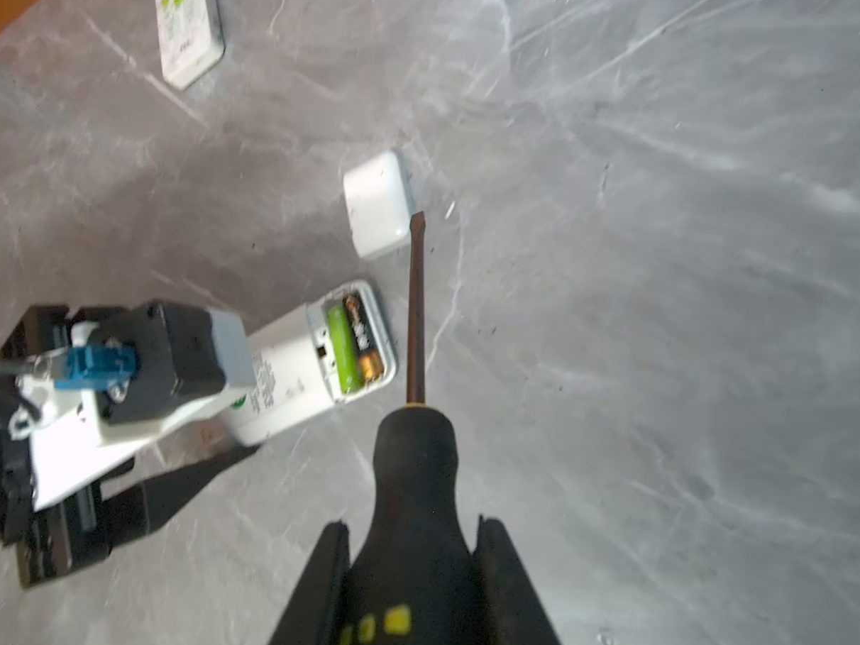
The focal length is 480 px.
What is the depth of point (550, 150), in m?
0.236
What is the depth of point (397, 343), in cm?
25.1
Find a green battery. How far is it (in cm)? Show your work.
Pixel: (339, 328)
Edges: (334, 305), (353, 391)
Span in the image = √((353 − 334)² + (391 − 305)²) = 88 px
Real span ≈ 4.3 cm
Distance = focal length × real span ÷ span in the image = 480 × 4.3 ÷ 88 = 23.5 cm
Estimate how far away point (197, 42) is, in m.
0.383
